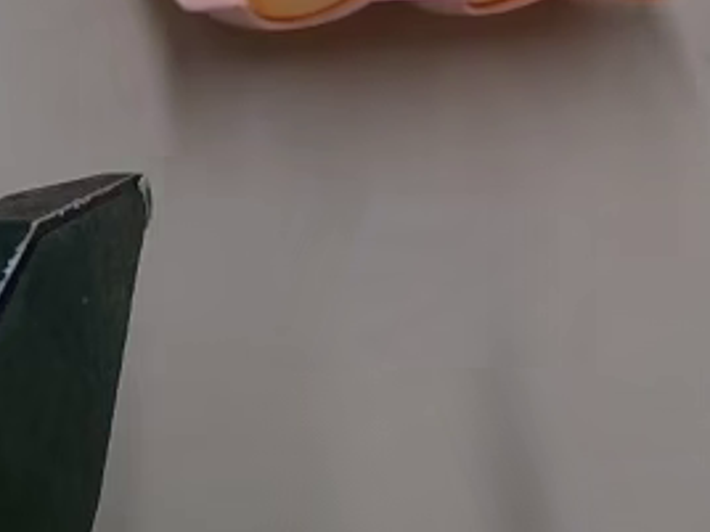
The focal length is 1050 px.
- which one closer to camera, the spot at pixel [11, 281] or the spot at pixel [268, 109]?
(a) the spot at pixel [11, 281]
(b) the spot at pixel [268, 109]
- (a) the spot at pixel [11, 281]
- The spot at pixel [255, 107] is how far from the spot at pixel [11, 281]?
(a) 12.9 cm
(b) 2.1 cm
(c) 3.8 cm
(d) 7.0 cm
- (a) 12.9 cm
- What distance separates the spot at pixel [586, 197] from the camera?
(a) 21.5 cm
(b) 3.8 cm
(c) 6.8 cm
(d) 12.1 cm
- (a) 21.5 cm
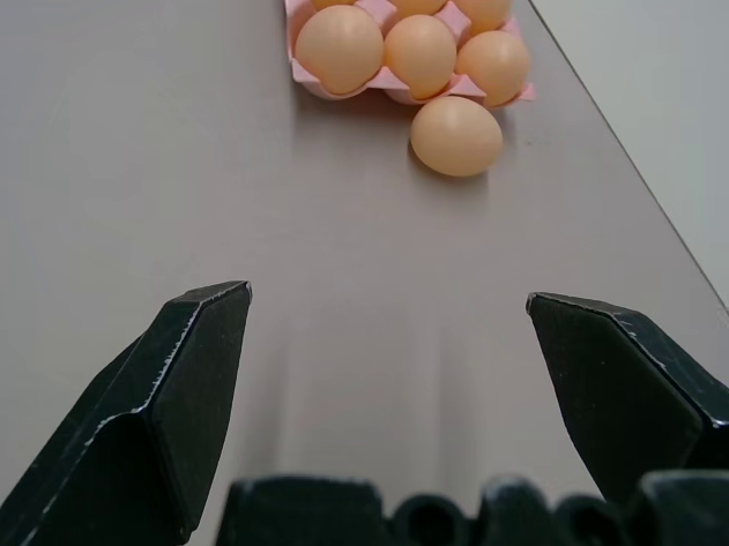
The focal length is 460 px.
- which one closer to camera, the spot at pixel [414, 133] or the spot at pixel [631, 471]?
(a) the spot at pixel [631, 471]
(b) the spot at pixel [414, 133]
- (a) the spot at pixel [631, 471]
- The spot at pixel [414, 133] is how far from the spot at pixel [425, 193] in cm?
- 3.1 cm.
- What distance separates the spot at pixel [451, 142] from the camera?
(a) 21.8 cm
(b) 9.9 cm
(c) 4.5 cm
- (a) 21.8 cm
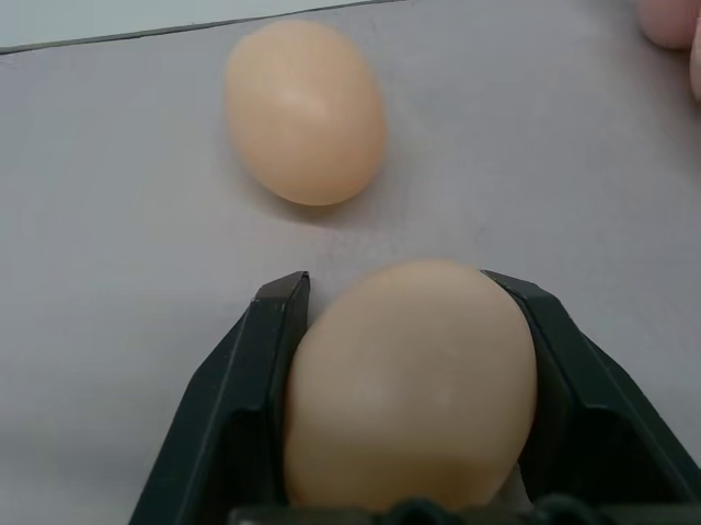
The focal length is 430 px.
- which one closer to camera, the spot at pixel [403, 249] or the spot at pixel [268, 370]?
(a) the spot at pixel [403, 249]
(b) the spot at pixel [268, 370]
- (b) the spot at pixel [268, 370]
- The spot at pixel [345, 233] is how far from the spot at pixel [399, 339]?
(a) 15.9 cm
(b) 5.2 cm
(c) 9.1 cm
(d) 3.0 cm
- (b) 5.2 cm
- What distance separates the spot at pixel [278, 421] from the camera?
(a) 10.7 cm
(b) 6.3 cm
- (b) 6.3 cm
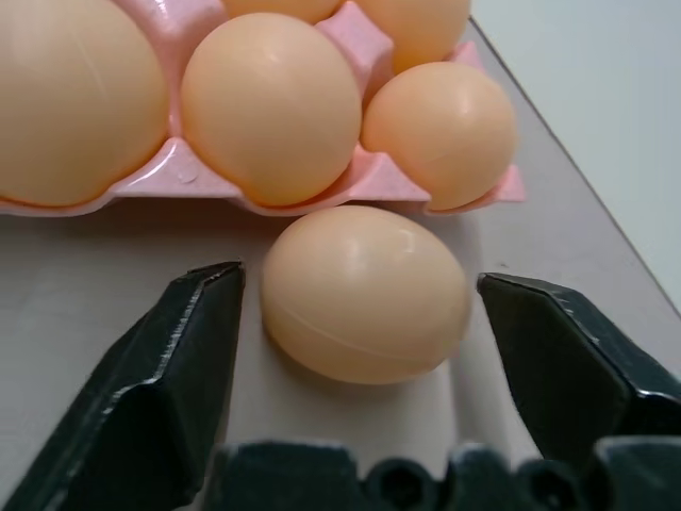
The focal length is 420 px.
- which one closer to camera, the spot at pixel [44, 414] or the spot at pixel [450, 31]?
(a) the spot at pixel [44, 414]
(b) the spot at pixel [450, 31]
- (a) the spot at pixel [44, 414]
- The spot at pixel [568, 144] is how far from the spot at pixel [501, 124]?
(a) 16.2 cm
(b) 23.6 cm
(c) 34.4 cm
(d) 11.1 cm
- (d) 11.1 cm
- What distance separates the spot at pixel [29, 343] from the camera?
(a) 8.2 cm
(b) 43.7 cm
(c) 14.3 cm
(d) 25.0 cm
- (a) 8.2 cm
